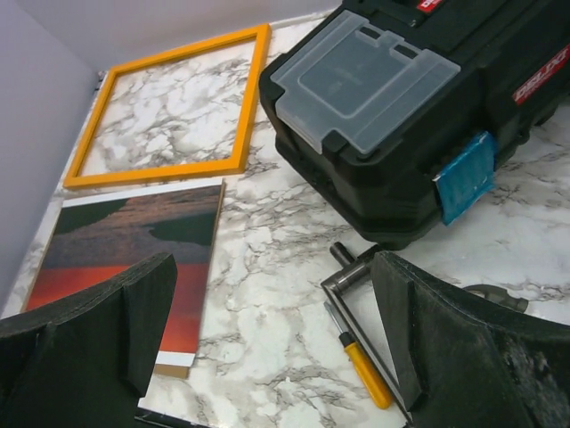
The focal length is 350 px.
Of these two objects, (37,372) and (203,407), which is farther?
(203,407)

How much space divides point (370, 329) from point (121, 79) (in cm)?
82.1

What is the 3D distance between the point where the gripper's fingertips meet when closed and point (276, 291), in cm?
34.3

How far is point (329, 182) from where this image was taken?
374mm

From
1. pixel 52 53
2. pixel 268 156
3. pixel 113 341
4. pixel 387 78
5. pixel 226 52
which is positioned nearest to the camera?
pixel 113 341

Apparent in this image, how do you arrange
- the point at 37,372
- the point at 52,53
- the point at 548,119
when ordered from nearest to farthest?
1. the point at 37,372
2. the point at 548,119
3. the point at 52,53

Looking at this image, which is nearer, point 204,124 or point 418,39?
point 418,39

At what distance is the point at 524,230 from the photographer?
1.300ft

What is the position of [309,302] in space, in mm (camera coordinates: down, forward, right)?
(113, 457, 29)

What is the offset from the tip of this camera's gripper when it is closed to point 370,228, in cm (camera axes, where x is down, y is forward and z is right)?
(-0.7, 19.7, 8.9)

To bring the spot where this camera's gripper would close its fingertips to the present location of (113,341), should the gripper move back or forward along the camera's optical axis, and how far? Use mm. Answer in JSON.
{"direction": "back", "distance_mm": 53}

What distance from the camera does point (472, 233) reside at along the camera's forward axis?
0.416 m

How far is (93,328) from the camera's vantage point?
8.6cm

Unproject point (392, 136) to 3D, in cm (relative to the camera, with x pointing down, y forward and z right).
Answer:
(-6.1, 27.2, 8.2)

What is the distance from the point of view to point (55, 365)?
0.237ft

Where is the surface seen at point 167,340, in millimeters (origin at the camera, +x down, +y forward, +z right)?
(183, 512, -176)

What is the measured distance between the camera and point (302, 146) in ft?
1.211

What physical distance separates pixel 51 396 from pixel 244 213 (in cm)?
48.5

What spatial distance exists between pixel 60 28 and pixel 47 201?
0.414 meters

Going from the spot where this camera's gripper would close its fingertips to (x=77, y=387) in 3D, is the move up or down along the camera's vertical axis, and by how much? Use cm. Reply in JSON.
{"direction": "down", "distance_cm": 2.0}

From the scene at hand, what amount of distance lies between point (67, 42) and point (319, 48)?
824 millimetres

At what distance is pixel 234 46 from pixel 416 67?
551 millimetres

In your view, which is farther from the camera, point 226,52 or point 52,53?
point 52,53

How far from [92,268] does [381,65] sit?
591mm

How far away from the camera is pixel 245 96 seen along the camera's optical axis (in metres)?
0.635

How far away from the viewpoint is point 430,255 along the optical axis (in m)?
0.424

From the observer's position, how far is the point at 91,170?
0.753 meters
